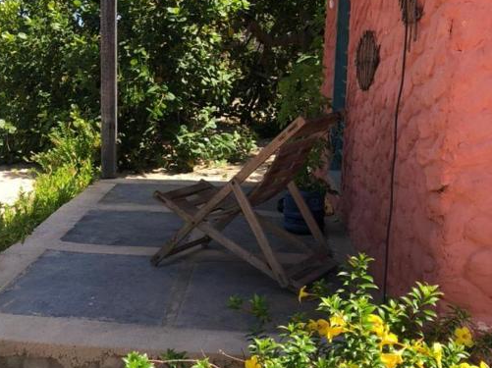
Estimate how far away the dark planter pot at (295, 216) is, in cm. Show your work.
Edge pixels: (302, 190), (302, 236)
Real size ≈ 30.0 cm
Size in the image = 236 - 190 = 46 px
Focal length ≈ 650 px
Depth = focal length · real size / size in the image = 650 · 30.0 / 46 = 423.9 cm
